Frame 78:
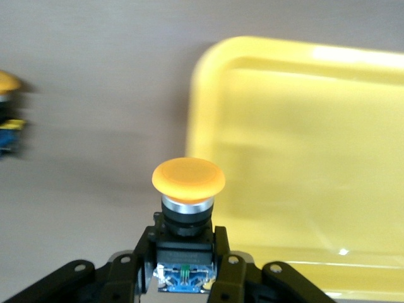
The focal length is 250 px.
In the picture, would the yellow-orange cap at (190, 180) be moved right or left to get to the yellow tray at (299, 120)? right
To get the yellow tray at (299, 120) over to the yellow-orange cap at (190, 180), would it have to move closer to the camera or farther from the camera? closer
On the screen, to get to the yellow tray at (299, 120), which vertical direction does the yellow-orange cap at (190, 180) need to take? up
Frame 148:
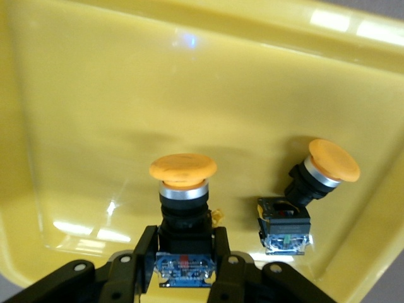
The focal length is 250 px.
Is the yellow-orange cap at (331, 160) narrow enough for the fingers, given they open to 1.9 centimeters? no
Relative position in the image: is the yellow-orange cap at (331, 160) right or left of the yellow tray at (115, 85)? right
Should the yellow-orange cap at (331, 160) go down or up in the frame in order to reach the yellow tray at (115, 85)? up
